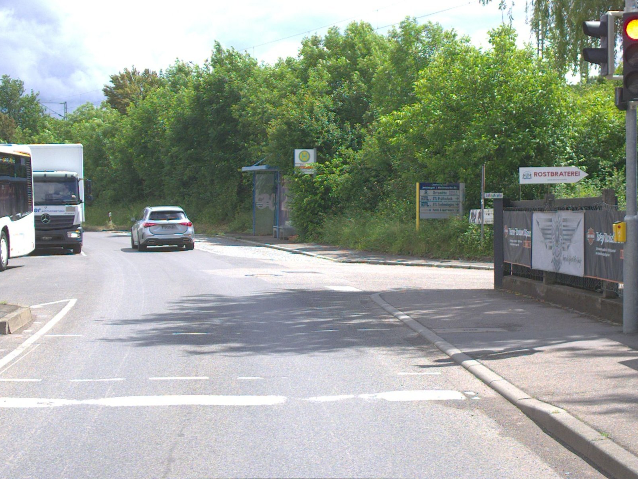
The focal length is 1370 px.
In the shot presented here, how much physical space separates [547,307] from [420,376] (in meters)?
6.61

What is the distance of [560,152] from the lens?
40.9 meters

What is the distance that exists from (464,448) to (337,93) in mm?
44785

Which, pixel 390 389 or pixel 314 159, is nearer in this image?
pixel 390 389

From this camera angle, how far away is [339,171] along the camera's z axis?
49.9 m

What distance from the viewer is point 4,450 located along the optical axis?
28.0ft

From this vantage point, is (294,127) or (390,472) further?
(294,127)

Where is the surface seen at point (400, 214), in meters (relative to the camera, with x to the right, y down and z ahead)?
(2.73, -0.83, 45.90)

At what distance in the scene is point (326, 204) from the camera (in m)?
49.5

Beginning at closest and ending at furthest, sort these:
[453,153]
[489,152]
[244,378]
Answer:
[244,378] < [489,152] < [453,153]

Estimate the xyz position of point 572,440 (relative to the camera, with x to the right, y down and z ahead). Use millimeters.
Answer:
(1555, 1226, 8431)

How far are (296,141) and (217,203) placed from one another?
862 inches

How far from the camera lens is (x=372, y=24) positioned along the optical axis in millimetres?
54033

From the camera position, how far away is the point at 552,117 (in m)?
41.4

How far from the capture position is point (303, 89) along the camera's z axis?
180 feet

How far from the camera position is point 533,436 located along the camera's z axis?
886cm

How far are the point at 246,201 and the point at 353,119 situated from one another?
15.3 m

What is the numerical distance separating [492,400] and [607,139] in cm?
3370

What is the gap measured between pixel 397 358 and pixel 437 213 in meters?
27.6

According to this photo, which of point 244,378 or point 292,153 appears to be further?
point 292,153

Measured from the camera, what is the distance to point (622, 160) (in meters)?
41.7

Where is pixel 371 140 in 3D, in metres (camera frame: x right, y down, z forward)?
(1.96, -3.70, 51.67)

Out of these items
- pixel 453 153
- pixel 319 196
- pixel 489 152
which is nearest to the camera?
pixel 489 152
